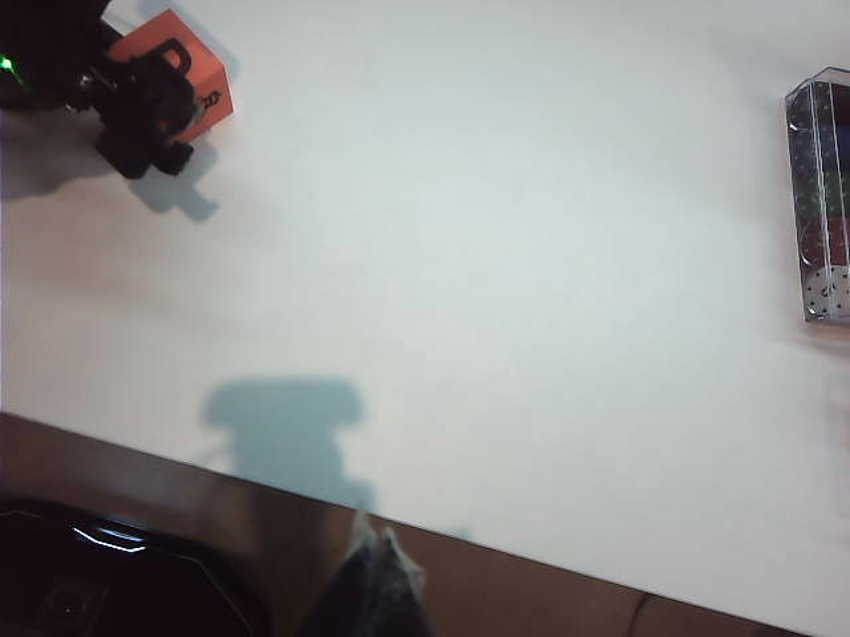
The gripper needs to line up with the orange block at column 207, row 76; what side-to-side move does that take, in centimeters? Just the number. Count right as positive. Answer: -13.4
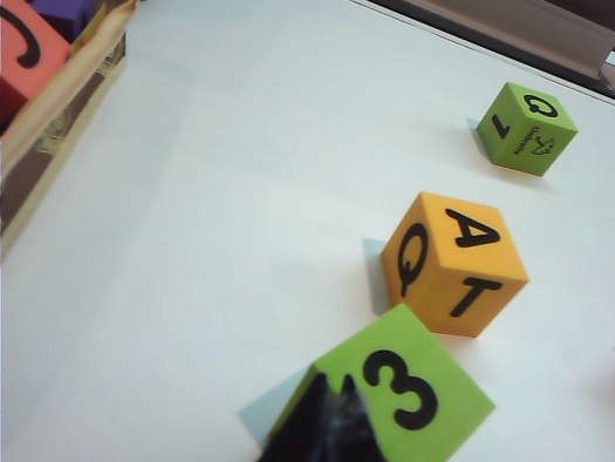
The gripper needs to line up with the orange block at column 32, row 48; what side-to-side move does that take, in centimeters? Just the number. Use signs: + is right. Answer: -14.8
